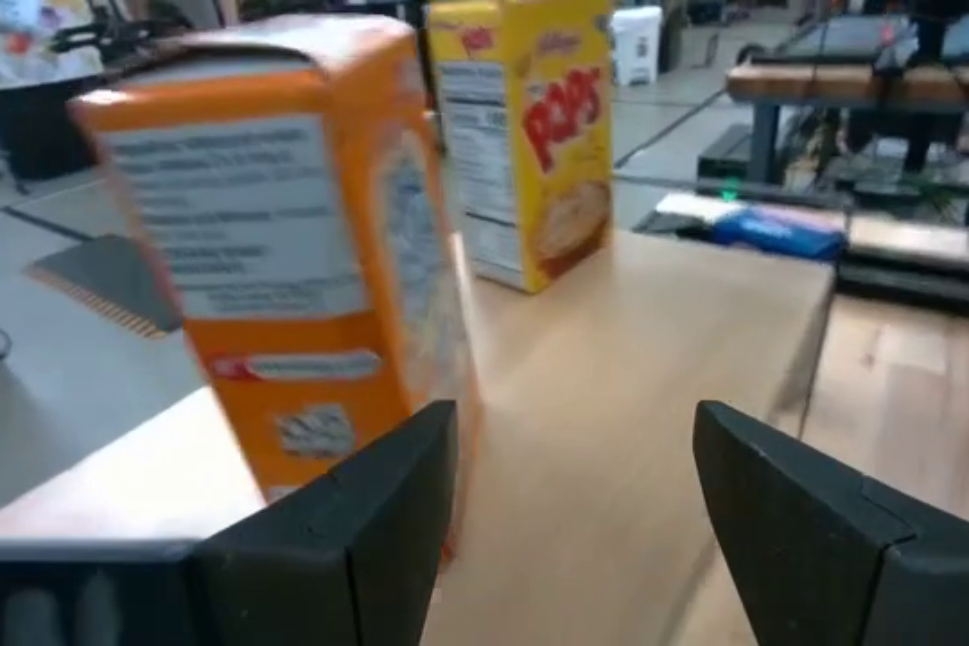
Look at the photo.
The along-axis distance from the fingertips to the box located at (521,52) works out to 14.4 centimeters.
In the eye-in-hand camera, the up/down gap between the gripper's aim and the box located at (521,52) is 7.8 centimeters up.
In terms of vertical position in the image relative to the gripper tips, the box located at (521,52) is further up.
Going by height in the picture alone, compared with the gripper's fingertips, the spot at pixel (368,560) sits lower.
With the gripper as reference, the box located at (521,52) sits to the left.
